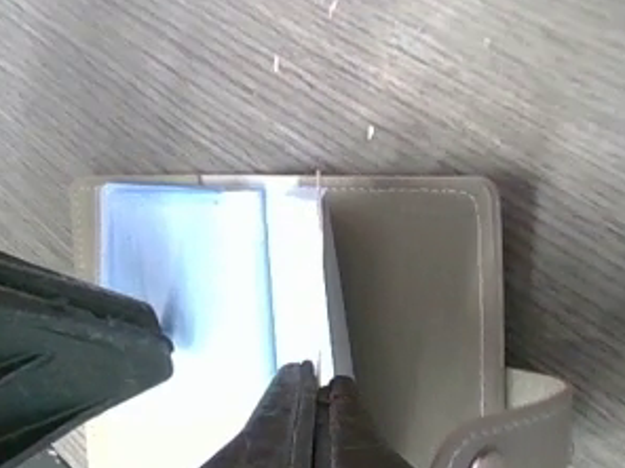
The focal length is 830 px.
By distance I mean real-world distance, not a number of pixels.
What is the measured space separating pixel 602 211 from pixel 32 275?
0.482ft

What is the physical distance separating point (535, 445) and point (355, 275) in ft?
0.205

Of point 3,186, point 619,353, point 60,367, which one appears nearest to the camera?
point 619,353

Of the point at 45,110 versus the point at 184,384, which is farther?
the point at 45,110

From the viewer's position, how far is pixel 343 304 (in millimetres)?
197

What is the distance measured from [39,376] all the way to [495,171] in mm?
125

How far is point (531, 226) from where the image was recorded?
17.9cm

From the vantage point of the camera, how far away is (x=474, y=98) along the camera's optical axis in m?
0.184

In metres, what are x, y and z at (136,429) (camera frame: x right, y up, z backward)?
(-0.058, -0.064, -0.268)

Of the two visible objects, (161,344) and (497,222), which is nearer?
(497,222)

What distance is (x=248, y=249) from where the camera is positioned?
22.1 cm

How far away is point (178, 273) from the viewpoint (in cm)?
24.0

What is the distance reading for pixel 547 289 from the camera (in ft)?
0.583

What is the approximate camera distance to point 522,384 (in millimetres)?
180

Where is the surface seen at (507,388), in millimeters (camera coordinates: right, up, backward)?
(44, -35, -182)

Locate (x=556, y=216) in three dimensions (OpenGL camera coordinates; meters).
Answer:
(0.052, 0.004, -0.175)

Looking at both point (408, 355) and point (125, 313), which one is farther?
point (125, 313)

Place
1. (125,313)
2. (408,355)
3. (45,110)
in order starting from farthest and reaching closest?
(45,110)
(125,313)
(408,355)

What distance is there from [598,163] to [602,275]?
0.075ft

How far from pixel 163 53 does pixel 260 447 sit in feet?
0.544

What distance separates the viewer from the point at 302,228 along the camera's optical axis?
208mm

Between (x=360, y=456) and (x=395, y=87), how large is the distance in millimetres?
115

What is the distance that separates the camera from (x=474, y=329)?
7.14 inches
